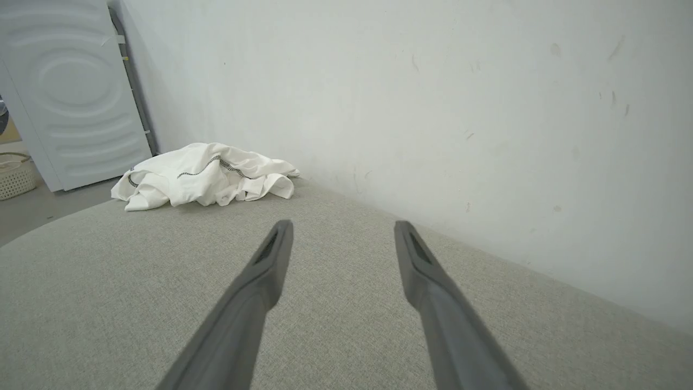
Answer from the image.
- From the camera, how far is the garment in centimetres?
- 40.4 centimetres
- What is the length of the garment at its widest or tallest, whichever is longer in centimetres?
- 29.9 centimetres
